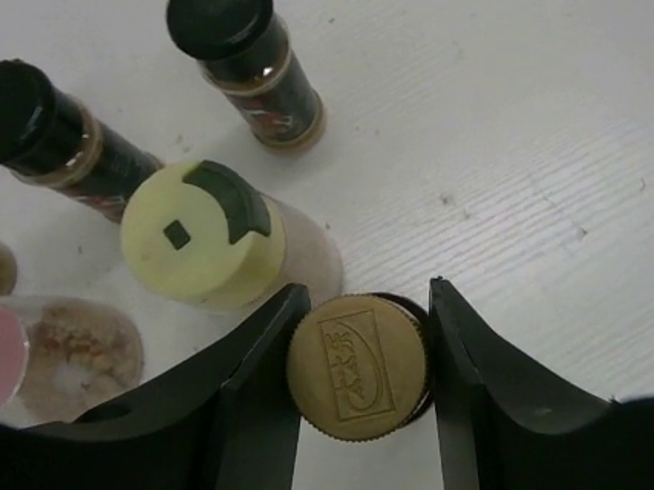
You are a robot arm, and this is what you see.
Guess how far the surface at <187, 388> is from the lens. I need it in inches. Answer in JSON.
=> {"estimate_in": 3.4}
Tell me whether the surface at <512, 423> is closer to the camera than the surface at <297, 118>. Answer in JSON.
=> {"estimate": true}
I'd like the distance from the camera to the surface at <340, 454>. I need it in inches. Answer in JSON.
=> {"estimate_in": 10.9}
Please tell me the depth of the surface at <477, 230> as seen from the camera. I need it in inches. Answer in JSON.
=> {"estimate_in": 11.3}
